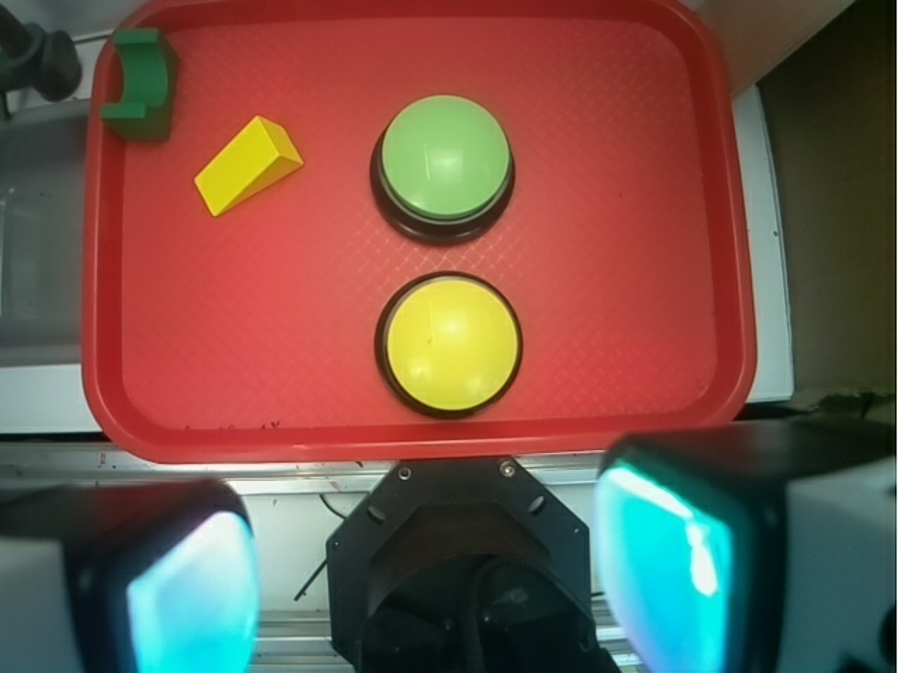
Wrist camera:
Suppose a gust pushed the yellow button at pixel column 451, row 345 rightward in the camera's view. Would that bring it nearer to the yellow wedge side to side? No
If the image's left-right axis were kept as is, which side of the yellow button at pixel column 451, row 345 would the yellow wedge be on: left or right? Left
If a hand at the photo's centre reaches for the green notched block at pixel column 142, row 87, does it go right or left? Left
